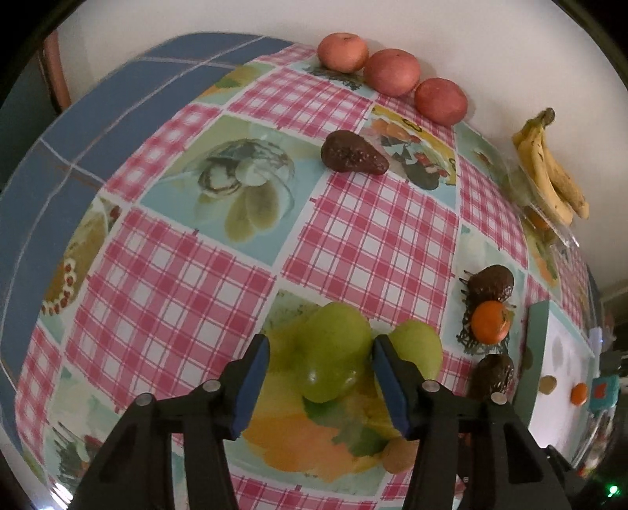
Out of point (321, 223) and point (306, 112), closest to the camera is point (321, 223).
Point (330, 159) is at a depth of sixteen centimetres.
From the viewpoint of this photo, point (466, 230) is twenty centimetres away.
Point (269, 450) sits eleven centimetres from the camera.
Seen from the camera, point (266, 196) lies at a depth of sixteen centimetres.
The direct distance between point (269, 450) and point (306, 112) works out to twenty-seven centimetres.
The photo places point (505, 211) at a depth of twenty-three centimetres.
